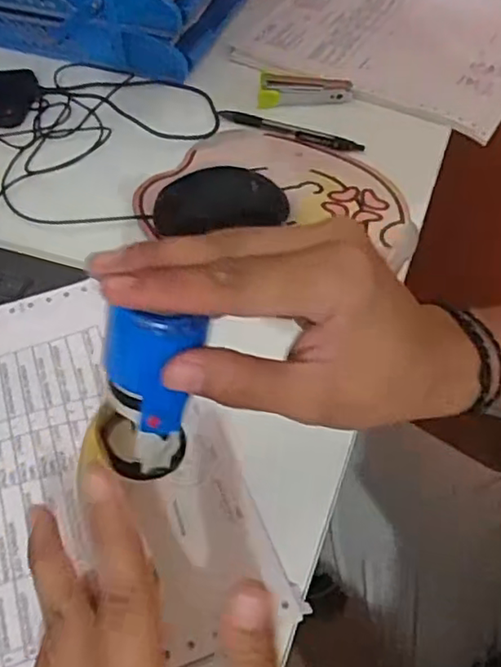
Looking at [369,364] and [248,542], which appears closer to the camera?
[369,364]

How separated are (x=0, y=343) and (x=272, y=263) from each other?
23.3 centimetres

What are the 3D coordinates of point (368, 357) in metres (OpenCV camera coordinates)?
(0.049, 0.009, 0.268)

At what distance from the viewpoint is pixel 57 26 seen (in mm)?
623

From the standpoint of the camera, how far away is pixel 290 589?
1.126 ft

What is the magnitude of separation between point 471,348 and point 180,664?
209 mm

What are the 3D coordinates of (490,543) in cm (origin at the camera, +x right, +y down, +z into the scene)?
(20.4, 17.6, 57.5)

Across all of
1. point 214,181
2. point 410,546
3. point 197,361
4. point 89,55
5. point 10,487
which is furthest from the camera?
point 89,55

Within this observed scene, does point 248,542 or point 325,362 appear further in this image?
point 248,542

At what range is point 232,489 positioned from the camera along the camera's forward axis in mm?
372

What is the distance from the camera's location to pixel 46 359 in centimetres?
40.3

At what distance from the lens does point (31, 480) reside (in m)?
0.358

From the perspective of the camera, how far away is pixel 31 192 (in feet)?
1.735

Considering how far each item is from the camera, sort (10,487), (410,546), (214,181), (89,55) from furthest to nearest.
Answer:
1. (89,55)
2. (410,546)
3. (214,181)
4. (10,487)

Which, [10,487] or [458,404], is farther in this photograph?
[10,487]

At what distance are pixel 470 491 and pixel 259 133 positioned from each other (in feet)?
1.235

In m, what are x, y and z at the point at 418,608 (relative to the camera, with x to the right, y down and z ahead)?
(0.141, 0.232, 0.577)

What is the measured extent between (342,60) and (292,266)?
1.529 feet

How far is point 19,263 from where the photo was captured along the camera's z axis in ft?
1.521

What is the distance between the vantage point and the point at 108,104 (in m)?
0.576

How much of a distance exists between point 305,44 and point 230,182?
27.1cm

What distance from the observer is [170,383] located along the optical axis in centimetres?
25.8
